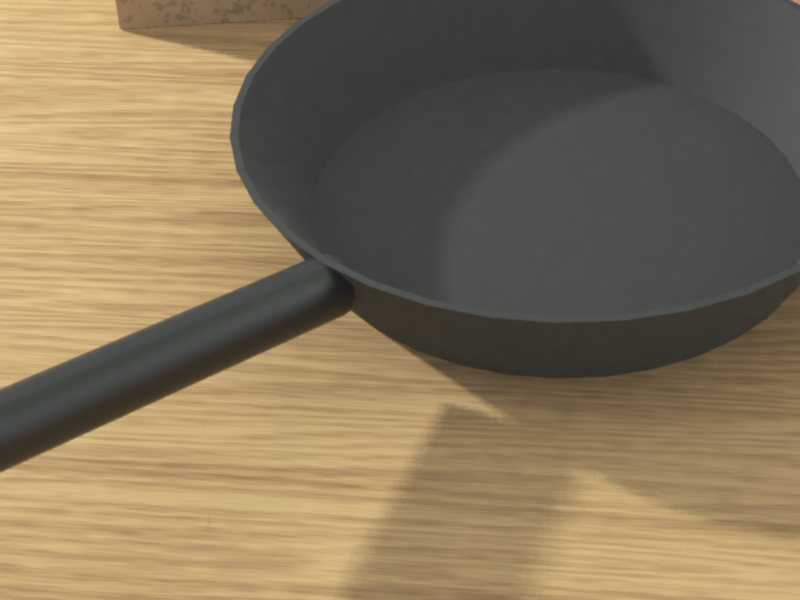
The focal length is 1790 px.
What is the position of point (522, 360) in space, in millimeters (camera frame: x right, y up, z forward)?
(41, -20, 592)

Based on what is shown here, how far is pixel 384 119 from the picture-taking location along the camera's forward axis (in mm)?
722

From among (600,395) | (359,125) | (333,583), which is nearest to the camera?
(333,583)

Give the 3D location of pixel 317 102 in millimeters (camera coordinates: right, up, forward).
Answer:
(-32, 78, 703)

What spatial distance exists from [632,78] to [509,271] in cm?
13.8

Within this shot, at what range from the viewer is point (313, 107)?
70.1 centimetres

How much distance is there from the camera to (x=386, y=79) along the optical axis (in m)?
0.728

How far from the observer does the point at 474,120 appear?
2.360ft

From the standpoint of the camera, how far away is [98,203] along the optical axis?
69.2cm

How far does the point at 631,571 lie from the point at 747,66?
0.257 metres

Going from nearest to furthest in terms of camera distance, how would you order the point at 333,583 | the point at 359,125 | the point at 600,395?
the point at 333,583 < the point at 600,395 < the point at 359,125

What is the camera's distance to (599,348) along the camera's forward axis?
0.579 metres

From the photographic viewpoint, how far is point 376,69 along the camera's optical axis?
725 mm

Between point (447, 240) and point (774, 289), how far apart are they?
0.133m

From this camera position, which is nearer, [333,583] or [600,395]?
[333,583]

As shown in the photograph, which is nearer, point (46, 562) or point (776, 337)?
point (46, 562)

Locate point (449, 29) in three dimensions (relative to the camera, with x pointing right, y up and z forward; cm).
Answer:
(2.0, 11.2, 73.9)

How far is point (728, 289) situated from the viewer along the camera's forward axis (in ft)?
2.070

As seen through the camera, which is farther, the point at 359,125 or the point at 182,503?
the point at 359,125

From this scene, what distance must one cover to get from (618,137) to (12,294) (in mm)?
242

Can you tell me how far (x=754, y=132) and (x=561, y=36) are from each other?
0.093 meters

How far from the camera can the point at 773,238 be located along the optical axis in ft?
2.141

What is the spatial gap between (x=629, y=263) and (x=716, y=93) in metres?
0.114
